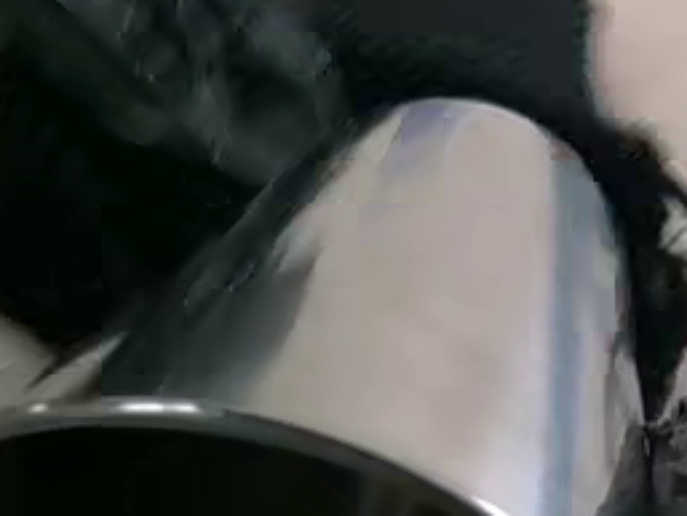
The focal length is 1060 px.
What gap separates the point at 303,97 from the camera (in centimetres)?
13.6

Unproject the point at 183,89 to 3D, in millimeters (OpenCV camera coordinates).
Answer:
(-18, -20, 131)

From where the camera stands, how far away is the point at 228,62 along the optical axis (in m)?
0.134

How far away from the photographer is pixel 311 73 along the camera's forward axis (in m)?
0.138

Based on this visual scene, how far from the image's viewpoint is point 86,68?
131 mm

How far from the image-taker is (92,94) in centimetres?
13.2

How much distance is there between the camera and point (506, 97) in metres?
0.138

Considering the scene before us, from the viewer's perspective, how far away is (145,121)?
131mm

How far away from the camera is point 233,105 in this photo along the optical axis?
0.133 meters

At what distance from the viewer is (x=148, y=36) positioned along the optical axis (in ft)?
0.430

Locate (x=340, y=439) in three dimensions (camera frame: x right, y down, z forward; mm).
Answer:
(0, 10, 58)
